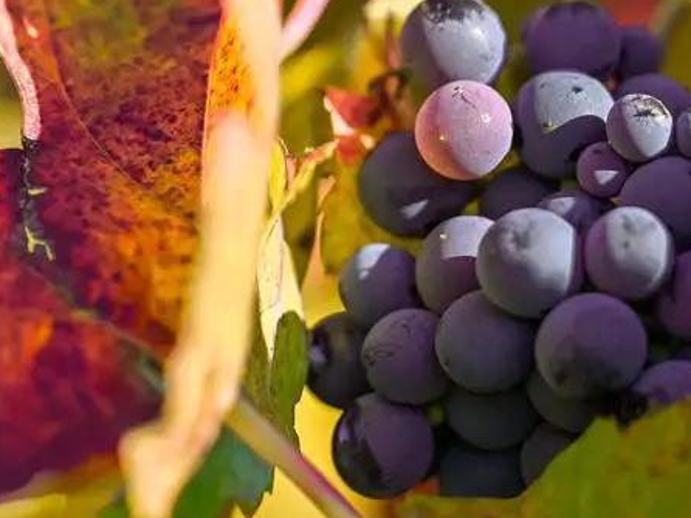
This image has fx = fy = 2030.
1. Tell me the distance from the camera to the grape bunch. Answer in cm. Answer in JSON.
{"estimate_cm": 25.9}
2. What is the distance between the camera and the purple grape at 591,346? Answer in cm. Answer in JSON.
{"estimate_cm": 25.3}
3. Compute the depth of the leaf stem at 295,467 in camera coordinates. Answer in cm. Answer in JSON.
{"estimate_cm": 26.4}
4. How far from the camera would you say pixel 37,377 is? Answer in cm. Answer in JSON.
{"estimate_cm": 27.4}
5. How far do you reckon the purple grape at 591,346 is from the leaf stem at 295,467? Answer in cm. Answer in JSON.
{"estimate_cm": 4.2}
6. please estimate depth for pixel 595,188
Answer in cm. Answer in JSON.
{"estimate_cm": 27.0}
7. Depth reading at pixel 51,433? Answer in cm. Answer in JSON.
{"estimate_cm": 27.2}
